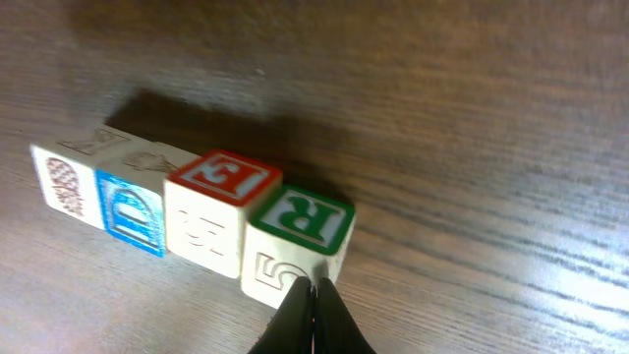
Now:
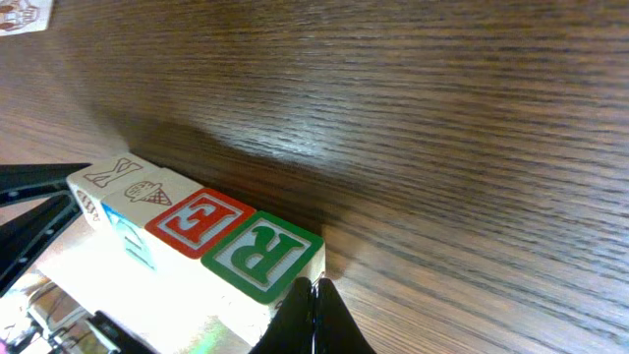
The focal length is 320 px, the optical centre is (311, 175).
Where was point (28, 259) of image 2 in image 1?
out of view
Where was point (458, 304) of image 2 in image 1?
[472, 265]
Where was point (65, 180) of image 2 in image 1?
[27, 147]
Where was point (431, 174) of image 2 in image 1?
[472, 145]
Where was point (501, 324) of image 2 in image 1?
[507, 278]
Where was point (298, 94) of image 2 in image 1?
[356, 70]
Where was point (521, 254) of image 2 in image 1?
[535, 212]
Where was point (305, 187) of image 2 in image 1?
[340, 161]
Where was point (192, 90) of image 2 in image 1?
[225, 59]
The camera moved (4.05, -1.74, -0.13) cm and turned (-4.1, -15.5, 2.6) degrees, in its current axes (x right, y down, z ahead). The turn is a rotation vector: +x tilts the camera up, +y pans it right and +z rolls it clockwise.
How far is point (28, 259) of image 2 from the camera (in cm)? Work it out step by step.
In image 1: out of view, so can't triangulate
Estimated depth ≈ 14.7 cm
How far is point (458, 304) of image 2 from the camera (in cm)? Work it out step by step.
In image 1: (472, 265)
Lens distortion: small
Corrected for the turn = (472, 265) rotated by (4.1, 15.5, -2.6) degrees = (601, 245)
Disparity in x = 601 − 458 = 143 px
Pixels from centre = 601 − 311 = 290 px
Depth = (focal length × move right − pixels from centre × move ahead) ÷ disparity = (320 × 4.05 − 290 × (-0.13)) ÷ 143 = (1296 − (-37.7)) ÷ 143 = 1333.7 ÷ 143 = 9.3 cm
